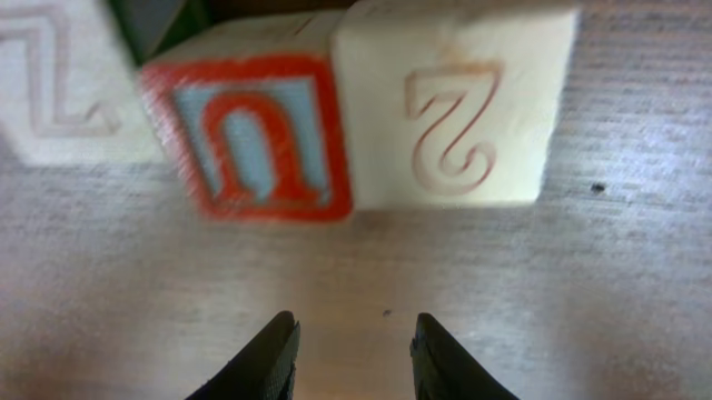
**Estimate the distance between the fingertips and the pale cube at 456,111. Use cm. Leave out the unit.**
7

